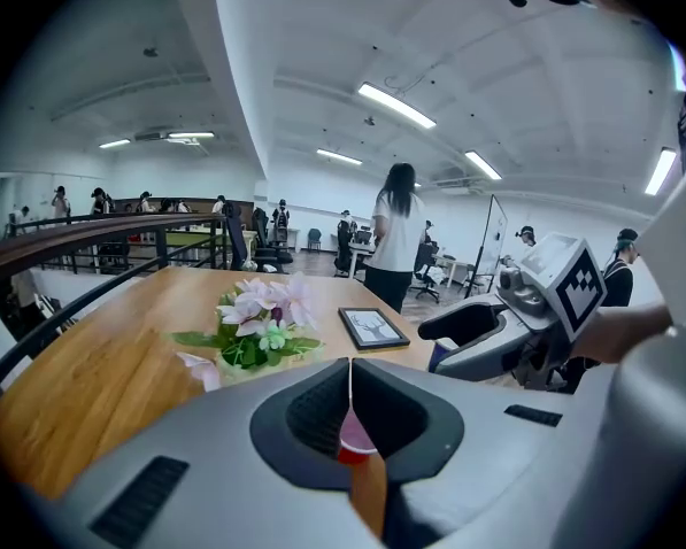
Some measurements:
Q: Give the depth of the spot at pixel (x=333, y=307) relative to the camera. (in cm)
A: Roughly 60.5 centimeters from the viewpoint.
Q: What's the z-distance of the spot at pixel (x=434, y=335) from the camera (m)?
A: Looks like 0.207 meters.
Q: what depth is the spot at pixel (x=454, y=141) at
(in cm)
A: 295.0 centimeters or so.
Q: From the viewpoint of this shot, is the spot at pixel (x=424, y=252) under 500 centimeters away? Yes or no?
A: Yes.
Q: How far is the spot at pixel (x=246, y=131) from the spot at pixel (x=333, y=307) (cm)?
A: Around 269.6 centimeters.
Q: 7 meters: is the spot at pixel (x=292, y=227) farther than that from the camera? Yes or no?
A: No.
